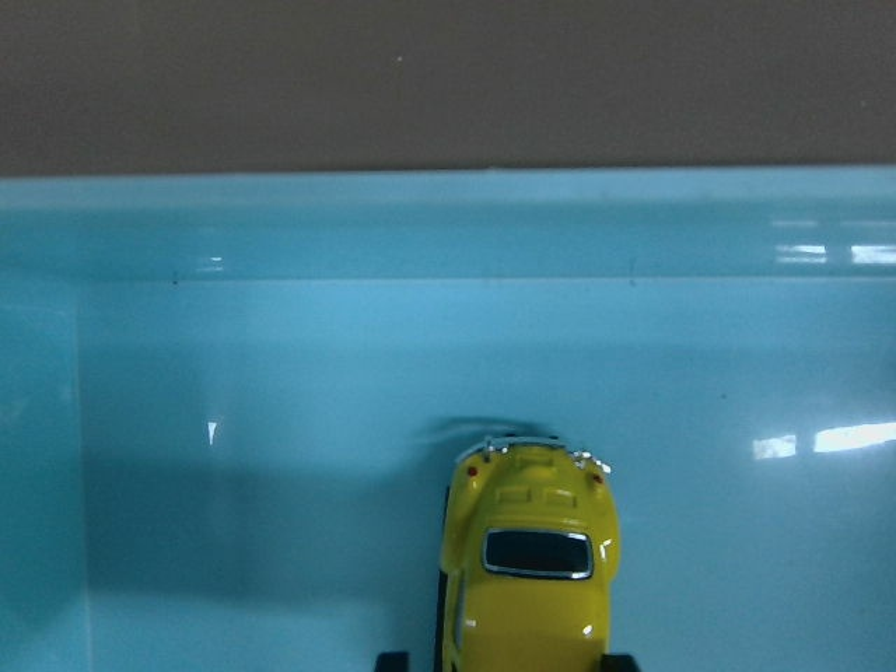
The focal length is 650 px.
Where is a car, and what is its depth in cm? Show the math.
Position in the image: (529, 525)
Endpoints: (441, 553), (619, 553)
Apparent span = 619 - 441 = 178 px
Physical span ≈ 4.4 cm
Distance = focal length * physical span / apparent span = 650 * 4.4 / 178 = 16.1 cm
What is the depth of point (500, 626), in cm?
14.6
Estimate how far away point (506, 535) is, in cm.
15.3
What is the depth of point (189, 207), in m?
0.107
